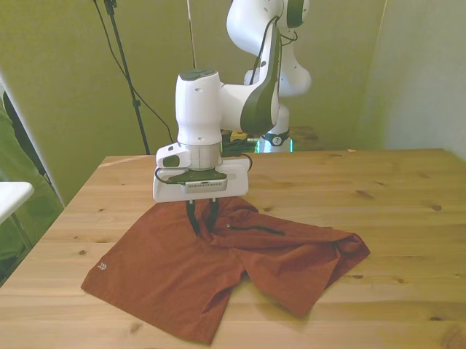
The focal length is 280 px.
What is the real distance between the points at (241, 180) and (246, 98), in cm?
16.8
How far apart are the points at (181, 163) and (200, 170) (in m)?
0.04
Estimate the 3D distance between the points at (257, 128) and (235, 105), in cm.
6.1
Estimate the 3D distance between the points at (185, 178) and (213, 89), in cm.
18.4
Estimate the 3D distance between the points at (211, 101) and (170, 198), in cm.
21.4
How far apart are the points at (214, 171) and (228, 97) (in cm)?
15.2
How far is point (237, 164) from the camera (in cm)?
58.0
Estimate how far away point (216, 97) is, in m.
0.50
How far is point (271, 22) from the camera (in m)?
0.62
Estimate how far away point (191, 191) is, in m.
0.58
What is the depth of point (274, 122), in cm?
56.2
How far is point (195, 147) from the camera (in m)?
0.52
